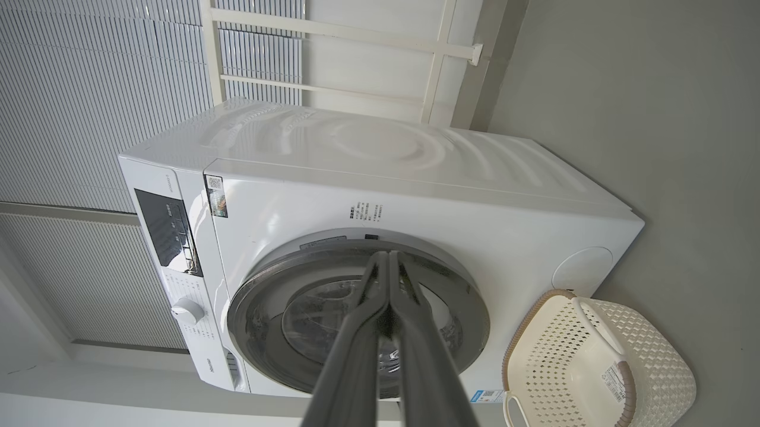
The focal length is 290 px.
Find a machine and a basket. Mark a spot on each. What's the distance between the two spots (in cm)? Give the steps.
Machine: pixel (416, 195), depth ≈ 43.0 cm
Basket: pixel (570, 367), depth ≈ 61.8 cm
Offset in the image plane ≈ 49.9 cm
Depth offset = 61.8 − 43.0 = 18.8 cm
Total distance = √(offset in the image plane² + depth offset²) = √(49.9² + 18.8²) = 53.3 cm
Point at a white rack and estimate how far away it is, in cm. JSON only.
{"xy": [356, 35], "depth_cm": 110.7}
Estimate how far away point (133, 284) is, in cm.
189.5
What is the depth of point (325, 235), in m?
0.453
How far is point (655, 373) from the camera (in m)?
0.370
